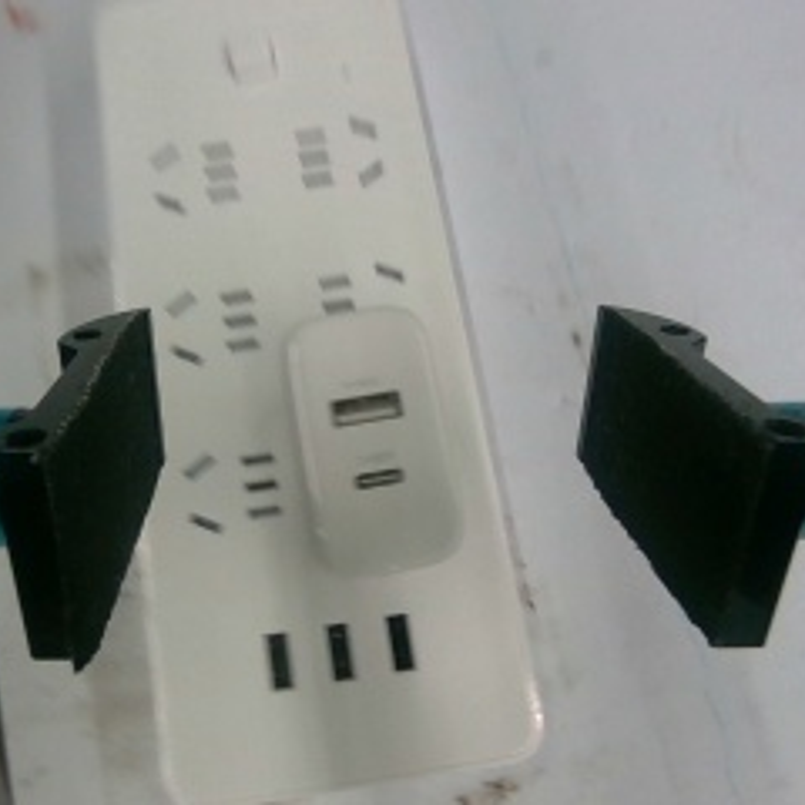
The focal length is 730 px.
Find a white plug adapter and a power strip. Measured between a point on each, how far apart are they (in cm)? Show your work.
White plug adapter: pixel (380, 491), depth ≈ 17.5 cm
Power strip: pixel (343, 669), depth ≈ 16.6 cm
Offset across the image ≈ 4.1 cm
Depth offset = 17.5 - 16.6 = 0.9 cm
Distance = √(offset across the image² + depth offset²) = √(4.1² + 0.9²) = 4.2 cm
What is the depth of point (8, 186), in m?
0.229
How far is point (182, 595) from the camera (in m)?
0.171
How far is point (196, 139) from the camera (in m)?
0.198
